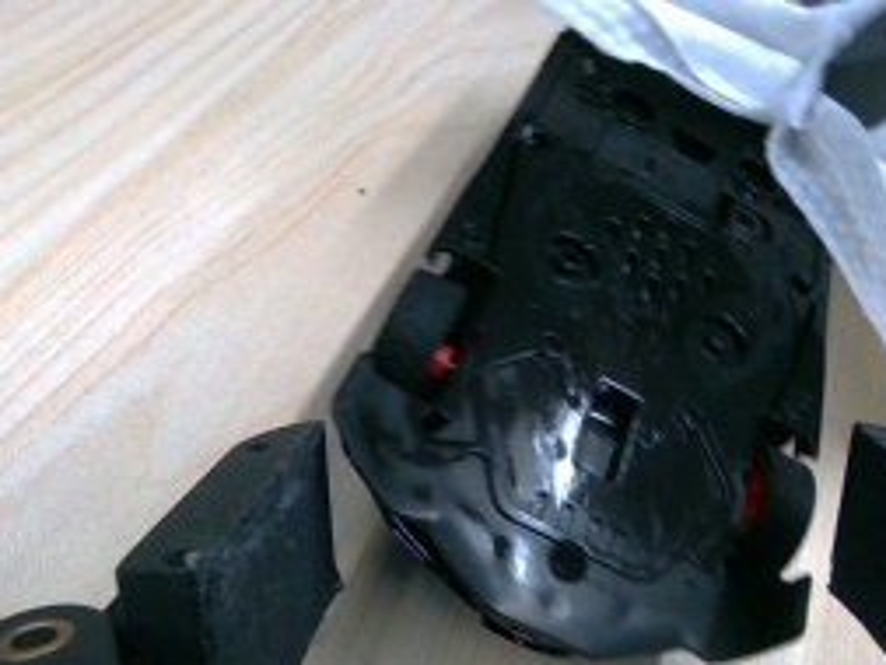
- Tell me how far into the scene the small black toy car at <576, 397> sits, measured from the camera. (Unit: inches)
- 3.6 in
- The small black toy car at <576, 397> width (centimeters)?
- 5.7 cm
